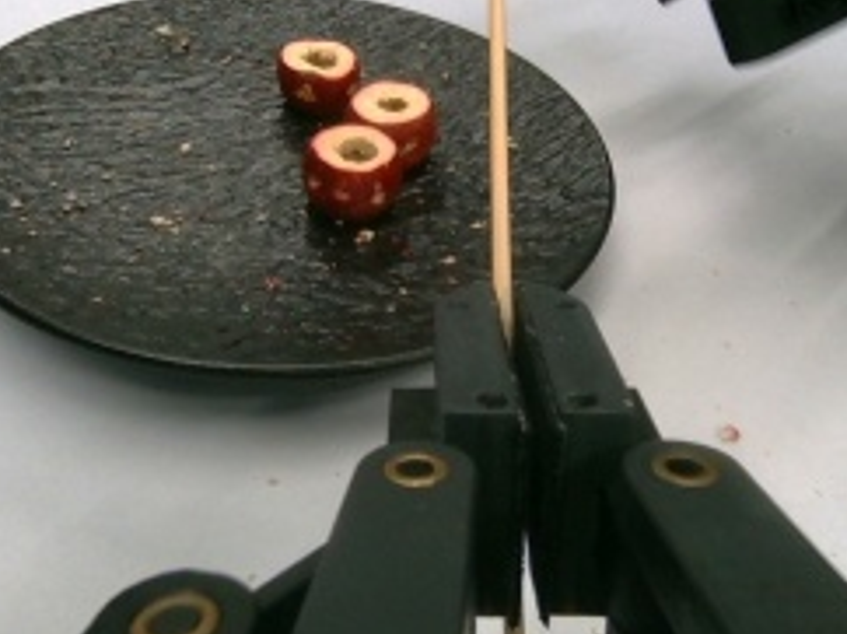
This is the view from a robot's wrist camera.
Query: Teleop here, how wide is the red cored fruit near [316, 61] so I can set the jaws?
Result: 0.028 meters
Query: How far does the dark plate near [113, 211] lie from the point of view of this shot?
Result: 0.219 meters
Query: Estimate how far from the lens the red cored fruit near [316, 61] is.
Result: 0.276 meters
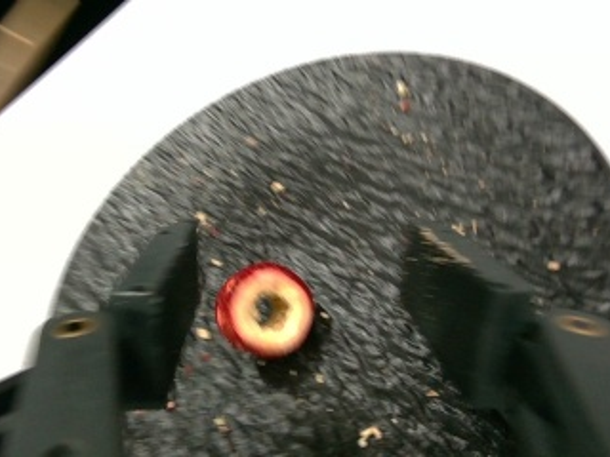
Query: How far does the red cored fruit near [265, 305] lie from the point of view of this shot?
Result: 0.131 meters
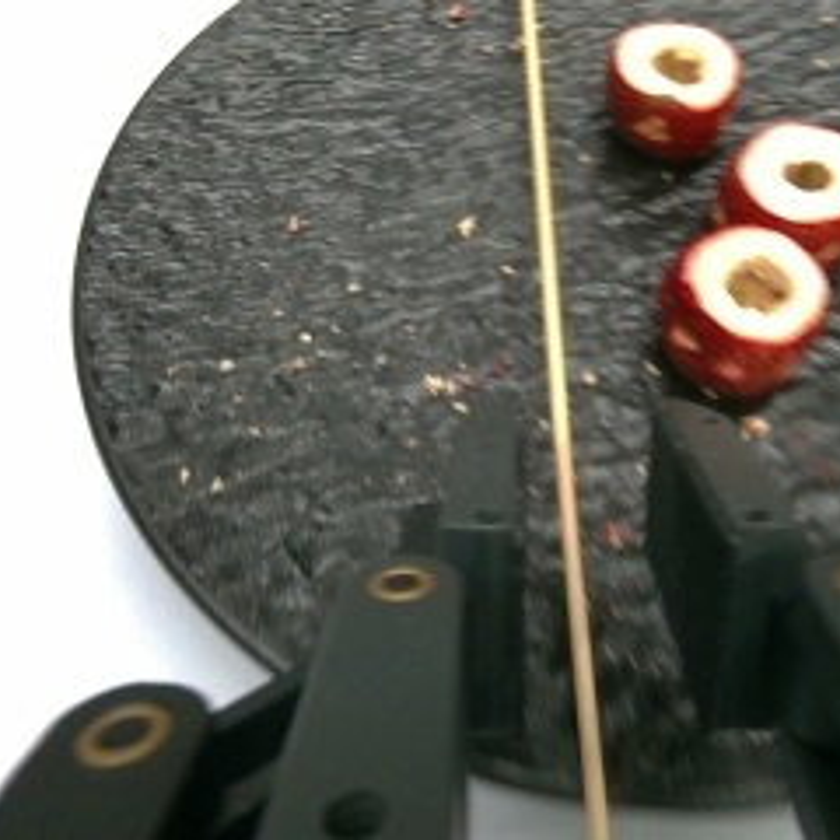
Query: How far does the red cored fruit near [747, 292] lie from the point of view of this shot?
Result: 0.140 meters
